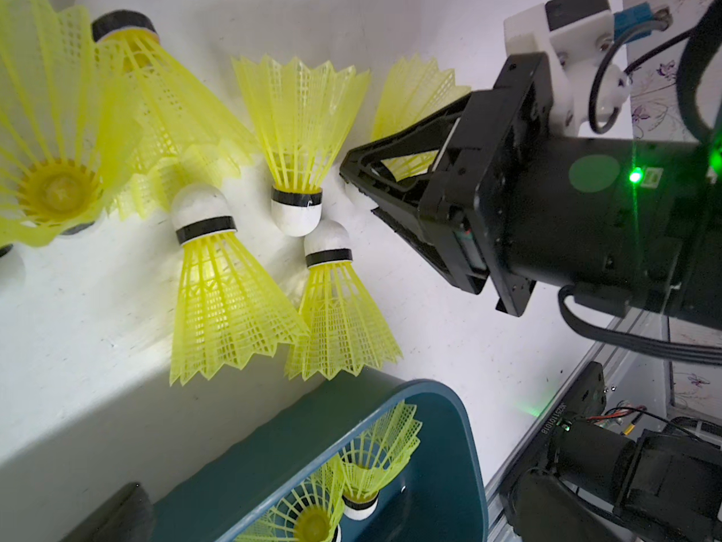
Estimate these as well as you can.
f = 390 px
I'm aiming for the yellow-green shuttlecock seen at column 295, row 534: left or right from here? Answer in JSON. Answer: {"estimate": "left"}
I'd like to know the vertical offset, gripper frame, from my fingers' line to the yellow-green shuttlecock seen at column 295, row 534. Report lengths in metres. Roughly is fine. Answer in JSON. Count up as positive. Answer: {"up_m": -0.12}
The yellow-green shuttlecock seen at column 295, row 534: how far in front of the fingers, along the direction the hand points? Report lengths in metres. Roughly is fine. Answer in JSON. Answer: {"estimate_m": 0.07}
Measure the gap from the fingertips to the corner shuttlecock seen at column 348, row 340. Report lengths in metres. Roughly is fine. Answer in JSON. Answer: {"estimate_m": 0.10}
